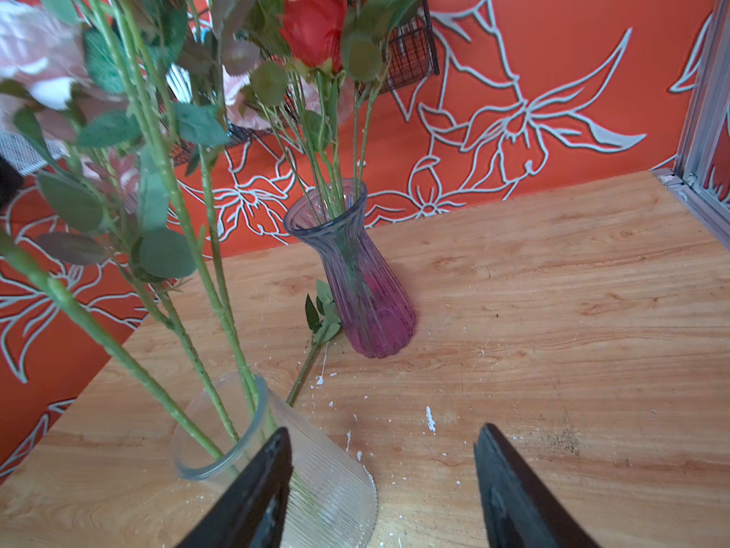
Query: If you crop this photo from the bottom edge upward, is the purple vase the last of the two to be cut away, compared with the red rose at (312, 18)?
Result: No
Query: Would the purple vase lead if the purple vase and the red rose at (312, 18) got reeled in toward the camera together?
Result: No
